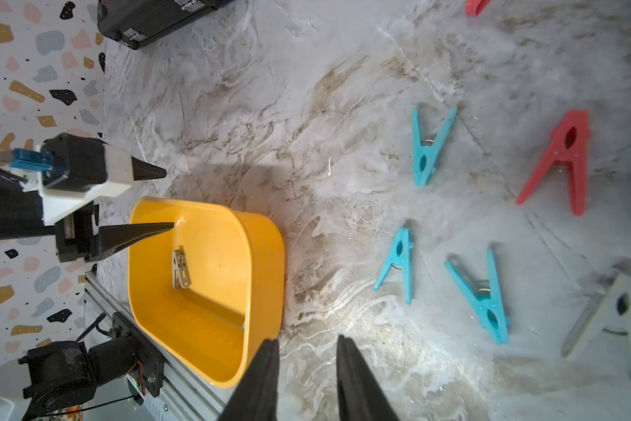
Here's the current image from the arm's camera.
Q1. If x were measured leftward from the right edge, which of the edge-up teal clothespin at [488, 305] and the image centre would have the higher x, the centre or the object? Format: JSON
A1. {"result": "the centre"}

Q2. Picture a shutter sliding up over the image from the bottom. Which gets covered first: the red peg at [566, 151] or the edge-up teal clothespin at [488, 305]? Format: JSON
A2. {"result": "the edge-up teal clothespin"}

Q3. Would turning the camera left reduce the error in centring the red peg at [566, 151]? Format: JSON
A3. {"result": "no"}

